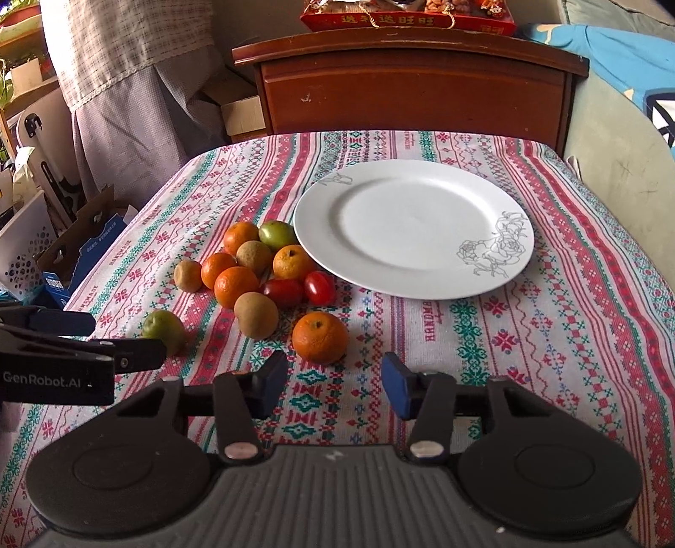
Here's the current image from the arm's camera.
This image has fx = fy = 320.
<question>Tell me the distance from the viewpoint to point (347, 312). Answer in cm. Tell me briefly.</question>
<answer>The distance between the lens and point (347, 312) is 21cm.</answer>
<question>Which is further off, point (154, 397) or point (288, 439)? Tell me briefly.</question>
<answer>Checking point (154, 397) against point (288, 439), the farther from the camera turns out to be point (288, 439).</answer>
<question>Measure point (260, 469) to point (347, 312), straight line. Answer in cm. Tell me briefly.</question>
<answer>The vector from point (260, 469) to point (347, 312) has a length of 16cm.</answer>
